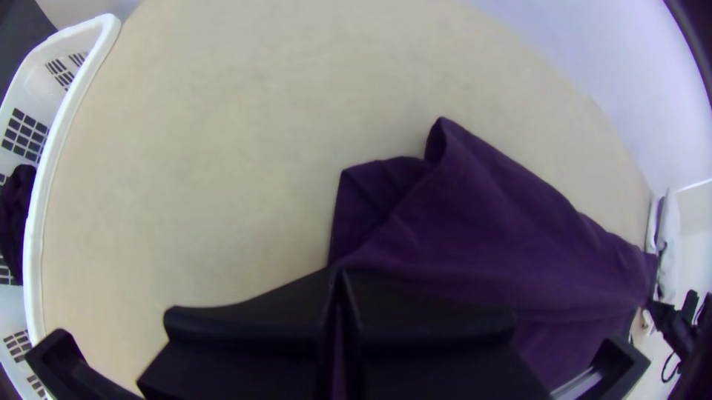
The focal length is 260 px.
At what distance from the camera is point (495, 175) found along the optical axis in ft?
0.485

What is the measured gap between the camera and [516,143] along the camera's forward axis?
0.164 meters

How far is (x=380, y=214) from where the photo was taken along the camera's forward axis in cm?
13.6

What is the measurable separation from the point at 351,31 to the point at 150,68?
15.5 centimetres

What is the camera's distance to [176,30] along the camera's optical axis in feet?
0.462

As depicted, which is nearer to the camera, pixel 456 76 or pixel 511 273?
pixel 511 273

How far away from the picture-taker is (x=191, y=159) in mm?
129

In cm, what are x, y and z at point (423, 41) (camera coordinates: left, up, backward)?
(-6.8, 13.0, -16.6)

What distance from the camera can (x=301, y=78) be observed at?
0.146 m

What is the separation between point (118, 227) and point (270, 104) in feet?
0.409

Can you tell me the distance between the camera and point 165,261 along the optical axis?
0.119 m

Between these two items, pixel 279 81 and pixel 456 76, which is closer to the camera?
pixel 279 81

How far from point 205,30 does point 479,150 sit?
0.217 metres

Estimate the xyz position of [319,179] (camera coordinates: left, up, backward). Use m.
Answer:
(0.010, 0.014, -0.137)

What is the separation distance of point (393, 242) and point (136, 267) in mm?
153

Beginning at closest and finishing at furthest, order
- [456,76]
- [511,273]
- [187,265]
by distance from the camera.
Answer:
1. [187,265]
2. [511,273]
3. [456,76]

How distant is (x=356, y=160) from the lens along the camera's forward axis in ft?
0.466

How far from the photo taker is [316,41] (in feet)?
0.498

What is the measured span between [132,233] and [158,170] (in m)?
0.043

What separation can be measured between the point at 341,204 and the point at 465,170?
7.7cm

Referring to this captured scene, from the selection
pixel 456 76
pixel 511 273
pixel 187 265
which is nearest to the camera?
pixel 187 265

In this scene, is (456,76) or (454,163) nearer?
(454,163)

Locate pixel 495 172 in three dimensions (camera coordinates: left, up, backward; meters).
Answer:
(-0.106, 0.021, -0.148)
